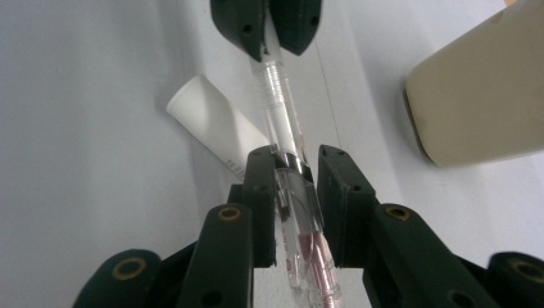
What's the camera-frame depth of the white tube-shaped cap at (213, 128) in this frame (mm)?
The white tube-shaped cap at (213, 128) sits about 124 mm away.
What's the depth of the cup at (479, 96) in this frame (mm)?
The cup at (479, 96) sits about 161 mm away.
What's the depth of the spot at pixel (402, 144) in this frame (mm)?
The spot at pixel (402, 144) sits about 200 mm away.
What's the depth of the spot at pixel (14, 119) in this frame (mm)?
The spot at pixel (14, 119) sits about 114 mm away.
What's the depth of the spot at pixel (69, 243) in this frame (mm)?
The spot at pixel (69, 243) sits about 110 mm away.
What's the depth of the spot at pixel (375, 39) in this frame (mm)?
The spot at pixel (375, 39) sits about 220 mm away.
